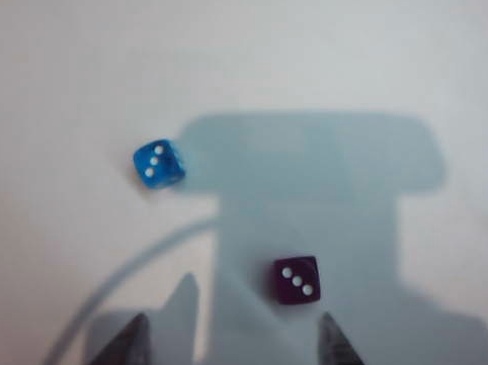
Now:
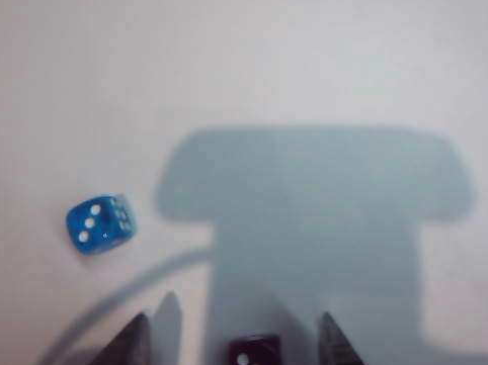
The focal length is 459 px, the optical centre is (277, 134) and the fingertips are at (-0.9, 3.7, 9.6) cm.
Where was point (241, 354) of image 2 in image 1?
[285, 268]
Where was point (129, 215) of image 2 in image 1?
[182, 158]
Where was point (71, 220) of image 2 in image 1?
[138, 157]
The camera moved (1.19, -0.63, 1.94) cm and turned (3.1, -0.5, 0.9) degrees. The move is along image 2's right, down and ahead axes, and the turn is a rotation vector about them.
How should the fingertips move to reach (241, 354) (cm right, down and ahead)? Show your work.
Match in image 1: (285, 268)
Lens distortion: small
With the camera's turn undone = (285, 268) rotated by (-3.1, 0.5, -0.9) degrees = (292, 295)
Shift in y = 295 − 354 = -59 px
Pixels from centre = 295 − 134 = 161 px
Depth = (focal length × move down − pixels from centre × move ahead) ÷ shift = (459 × (-0.63) − 161 × 1.94) ÷ (-59) = (-289.17 − 312.34) ÷ (-59) = -601.51 ÷ (-59) = 10.2 cm
Right of the camera = (x − centre x) × depth ÷ focal length = (241 − 277) × 10.2 ÷ 459 = -0.8 cm
Down from the camera = (y − centre y) × depth ÷ focal length = (354 − 134) × 10.2 ÷ 459 = 4.9 cm
Offset = (right, down, depth) − fingertips = (-0.8, 4.9, 10.2) − (-0.9, 3.7, 9.6) = (0.1, 1.2, 0.6) cm
Would closing now pinch that exact spot? maybe
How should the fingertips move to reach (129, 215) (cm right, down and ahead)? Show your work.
Match in image 1: (182, 158)
Lens distortion: small
With the camera's turn undone = (182, 158) rotated by (-3.1, 0.5, -0.9) degrees = (186, 184)
Shift in x = 186 − 129 = 57 px
Pixels from centre = 186 − 277 = -91 px
Depth = (focal length × move right − pixels from centre × move ahead) ÷ shift = (459 × 1.19 − (-91) × 1.94) ÷ 57 = (546.21 − (-176.54)) ÷ 57 = 722.75 ÷ 57 = 12.7 cm
Right of the camera = (x − centre x) × depth ÷ focal length = (129 − 277) × 12.7 ÷ 459 = -4.1 cm
Down from the camera = (y − centre y) × depth ÷ focal length = (215 − 134) × 12.7 ÷ 459 = 2.2 cm
Offset = (right, down, depth) − fingertips = (-4.1, 2.2, 12.7) − (-0.9, 3.7, 9.6) = (-3.2, -1.5, 3.1) cm
Would closing now pinch that exact spot? no
